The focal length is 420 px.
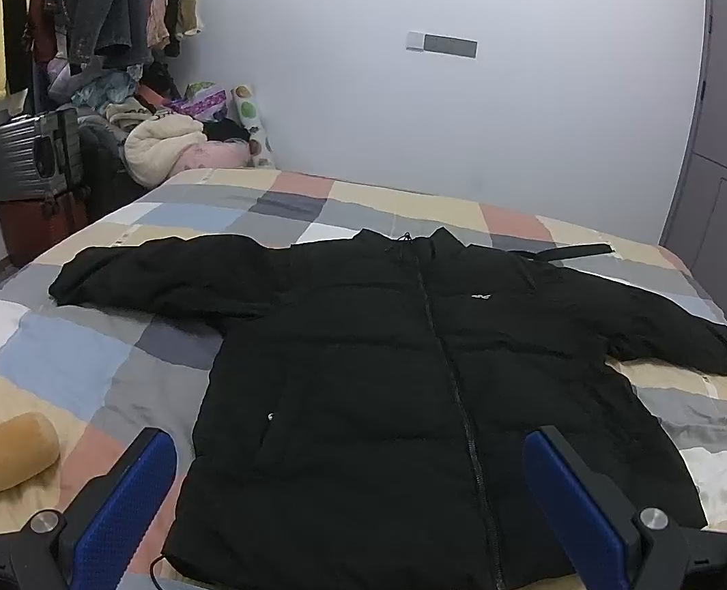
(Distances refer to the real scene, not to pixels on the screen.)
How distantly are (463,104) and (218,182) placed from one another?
1323 mm

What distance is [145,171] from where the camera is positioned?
1.827 metres

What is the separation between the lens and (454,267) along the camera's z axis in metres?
0.765

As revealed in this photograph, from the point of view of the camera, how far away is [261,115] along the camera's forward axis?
2150mm

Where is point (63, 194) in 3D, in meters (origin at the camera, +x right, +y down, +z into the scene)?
(-1.424, -0.497, 1.589)

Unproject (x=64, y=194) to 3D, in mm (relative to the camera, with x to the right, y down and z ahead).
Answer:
(-1421, -498, 1597)

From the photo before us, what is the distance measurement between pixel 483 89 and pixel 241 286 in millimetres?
1775

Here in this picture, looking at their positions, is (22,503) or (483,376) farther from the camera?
(483,376)

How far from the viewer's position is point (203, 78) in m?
2.085

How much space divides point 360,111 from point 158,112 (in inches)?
42.09

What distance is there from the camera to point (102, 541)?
0.063 m

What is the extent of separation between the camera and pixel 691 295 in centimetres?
88.7

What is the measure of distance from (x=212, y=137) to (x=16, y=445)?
2.006m

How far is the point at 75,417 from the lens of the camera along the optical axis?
43.2 centimetres

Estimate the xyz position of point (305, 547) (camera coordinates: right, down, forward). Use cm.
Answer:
(-4.6, 20.6, 29.8)

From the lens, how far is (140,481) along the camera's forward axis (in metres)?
0.085

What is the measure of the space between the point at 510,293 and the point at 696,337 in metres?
0.406

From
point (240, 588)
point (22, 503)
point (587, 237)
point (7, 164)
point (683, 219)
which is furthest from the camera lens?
point (683, 219)

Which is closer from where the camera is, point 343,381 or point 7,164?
point 343,381

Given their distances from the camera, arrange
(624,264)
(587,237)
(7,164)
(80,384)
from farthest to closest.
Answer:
(7,164), (587,237), (624,264), (80,384)

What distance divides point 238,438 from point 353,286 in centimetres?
35.7

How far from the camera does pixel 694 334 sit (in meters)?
0.626

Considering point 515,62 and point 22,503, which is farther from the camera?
point 515,62
